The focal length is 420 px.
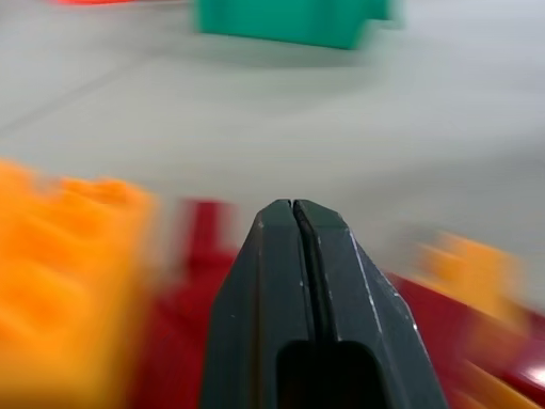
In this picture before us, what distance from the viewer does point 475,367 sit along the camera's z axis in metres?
0.117

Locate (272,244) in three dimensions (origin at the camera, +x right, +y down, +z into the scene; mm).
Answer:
(0, 7, 72)

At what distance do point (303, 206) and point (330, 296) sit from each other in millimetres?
27

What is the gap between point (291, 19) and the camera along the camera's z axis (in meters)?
0.348

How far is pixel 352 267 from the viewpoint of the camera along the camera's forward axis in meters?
0.068

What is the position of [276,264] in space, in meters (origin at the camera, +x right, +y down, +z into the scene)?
(0.001, 0.009, 0.067)

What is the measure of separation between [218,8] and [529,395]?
34.5 centimetres

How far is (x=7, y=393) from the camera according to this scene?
0.330 ft

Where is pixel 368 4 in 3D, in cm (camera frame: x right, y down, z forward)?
(7.4, -15.5, 32.1)

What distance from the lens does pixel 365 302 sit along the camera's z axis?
6.3 centimetres

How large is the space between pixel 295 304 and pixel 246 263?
0.013 meters

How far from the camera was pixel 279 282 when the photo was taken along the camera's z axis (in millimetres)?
64

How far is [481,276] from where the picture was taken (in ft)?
0.461

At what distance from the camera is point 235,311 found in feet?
0.209

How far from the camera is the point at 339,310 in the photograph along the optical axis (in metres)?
0.062

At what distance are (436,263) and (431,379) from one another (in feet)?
0.302
